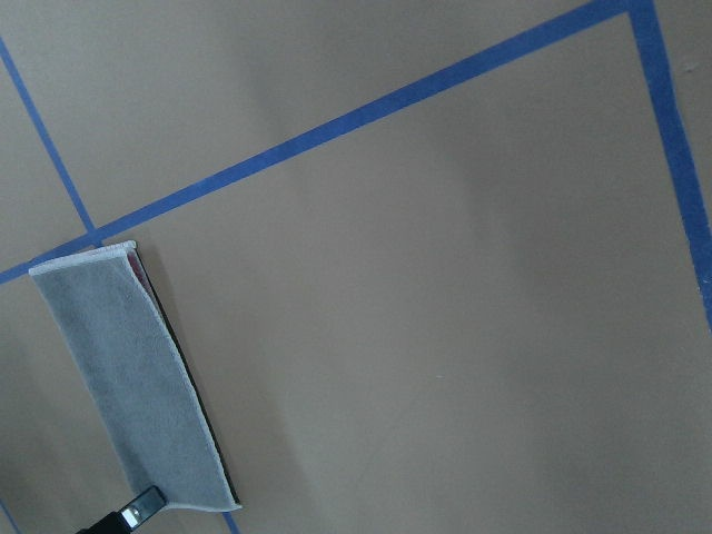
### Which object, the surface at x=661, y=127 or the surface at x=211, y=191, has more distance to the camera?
surface at x=211, y=191

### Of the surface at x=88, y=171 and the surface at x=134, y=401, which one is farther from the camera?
surface at x=134, y=401

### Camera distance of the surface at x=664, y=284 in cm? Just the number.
25.3

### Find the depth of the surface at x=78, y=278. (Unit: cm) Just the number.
43.2

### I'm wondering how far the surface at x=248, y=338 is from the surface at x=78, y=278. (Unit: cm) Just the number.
17.0

